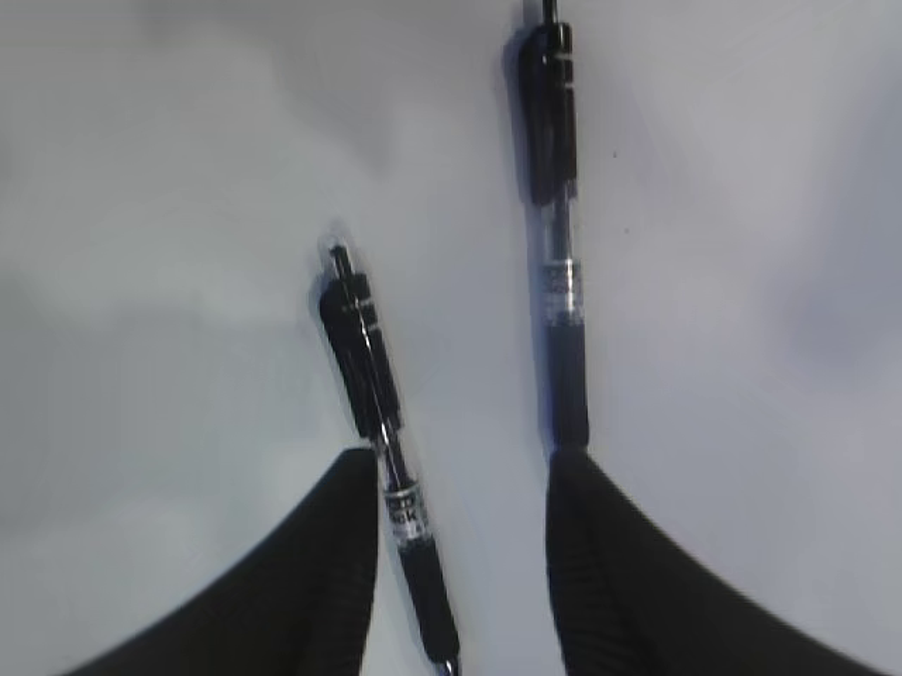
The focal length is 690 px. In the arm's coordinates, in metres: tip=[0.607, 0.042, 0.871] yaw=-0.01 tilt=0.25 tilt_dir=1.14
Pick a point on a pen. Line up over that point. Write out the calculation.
Pen: pixel (348, 317)
Going straight down, the gripper lands at: (428, 372)
Error right in the image ≈ -0.024 m
Error up in the image ≈ 0.019 m
Image right, in the arm's axes = (cos(yaw), sin(yaw)) = (cos(-0.01), sin(-0.01)) = (1.000, -0.010)
Image up, in the arm's axes = (-sin(yaw), cos(yaw)) = (0.010, 1.000)
Move = error right · image right + error up · image up = -0.024 · (1.000, -0.010) + 0.019 · (0.010, 1.000) = (-0.024, 0.019) m
New position = tip + move = (0.607, 0.042) + (-0.024, 0.019) = (0.583, 0.061) m
Length of the move = √((-0.024)² + 0.019²) = 0.031 m
Lined up before moving (within 0.02 m)? 0.031 ≥ 0.02, so no
